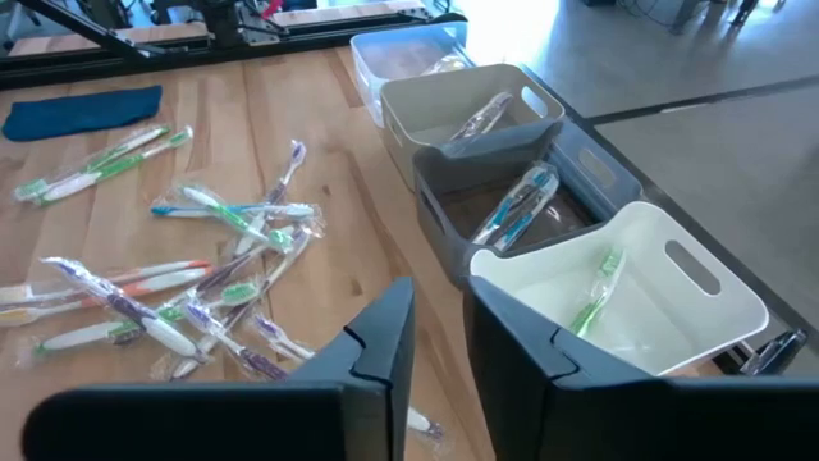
The in-plane displacement between the gripper axis and the white bin at pixel x=667, y=324 amounts to 229 millimeters to the right and 163 millimeters down.
The along-axis distance from the fingertips to the white bin at pixel x=667, y=324 works out to 230 millimeters.
Ignoring sideways offset, the grey bin at pixel x=465, y=183 is ahead of the fingertips along the approach axis by 377 millimeters.
Relative to the end effector, the grey bin at pixel x=465, y=183 falls on the right.
